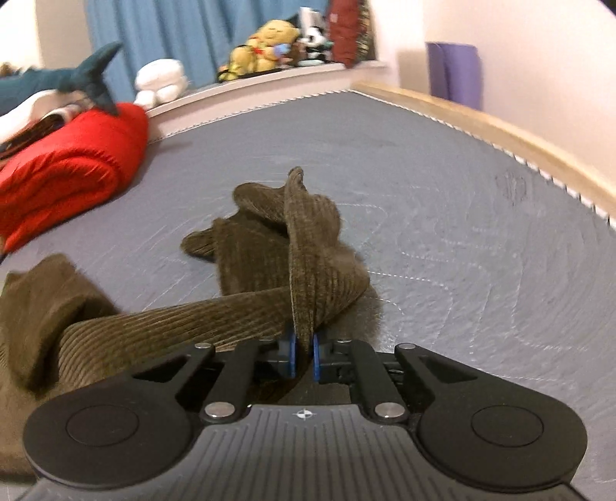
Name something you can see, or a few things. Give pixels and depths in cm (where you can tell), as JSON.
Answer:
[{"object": "pant leg", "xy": [308, 262]}, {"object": "mattress", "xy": [481, 251], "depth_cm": 27.6}, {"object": "blue curtain", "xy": [153, 34]}, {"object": "pants", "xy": [42, 308]}]

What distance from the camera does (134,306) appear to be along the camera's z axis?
1.005 feet

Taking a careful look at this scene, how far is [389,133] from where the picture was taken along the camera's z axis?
59.3 cm

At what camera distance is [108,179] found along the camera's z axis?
59.5 cm

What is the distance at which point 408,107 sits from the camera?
761 millimetres

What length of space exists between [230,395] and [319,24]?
5.746 ft

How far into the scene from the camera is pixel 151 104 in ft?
3.226

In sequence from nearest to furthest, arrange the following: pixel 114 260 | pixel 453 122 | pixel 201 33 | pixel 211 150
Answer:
pixel 114 260 → pixel 453 122 → pixel 211 150 → pixel 201 33

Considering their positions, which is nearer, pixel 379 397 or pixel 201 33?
pixel 379 397

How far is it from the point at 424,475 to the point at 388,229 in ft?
1.038

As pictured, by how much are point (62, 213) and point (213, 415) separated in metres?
0.894

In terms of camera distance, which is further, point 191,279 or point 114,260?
point 114,260

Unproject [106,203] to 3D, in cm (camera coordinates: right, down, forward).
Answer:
(-53.4, -14.7, 61.9)

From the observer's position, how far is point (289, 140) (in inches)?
25.86

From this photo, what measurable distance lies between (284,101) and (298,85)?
9.4cm

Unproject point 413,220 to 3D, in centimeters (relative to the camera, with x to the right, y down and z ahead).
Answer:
(13.4, -4.8, 33.7)

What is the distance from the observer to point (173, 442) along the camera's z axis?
4.3 cm

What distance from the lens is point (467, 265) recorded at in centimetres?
26.4
